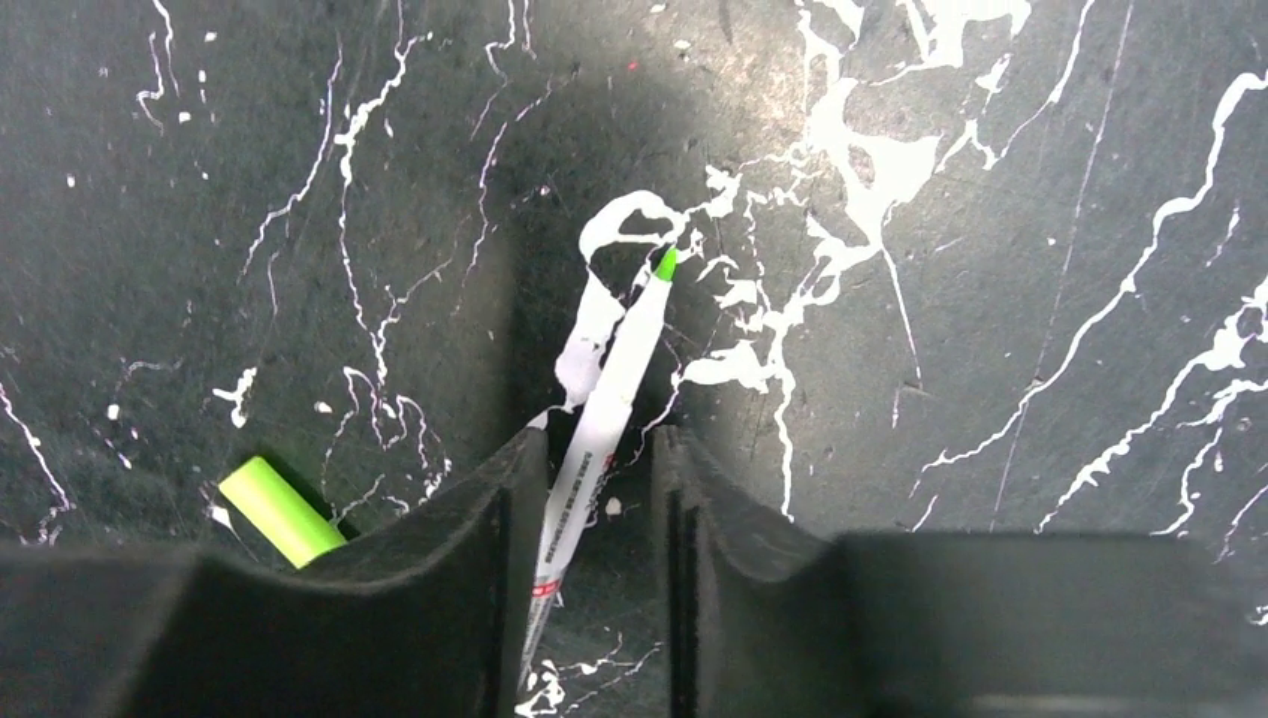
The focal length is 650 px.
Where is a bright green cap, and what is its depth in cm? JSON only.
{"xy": [280, 510], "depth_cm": 15.0}
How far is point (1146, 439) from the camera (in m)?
0.15
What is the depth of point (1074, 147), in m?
0.13
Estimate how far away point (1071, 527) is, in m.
0.16
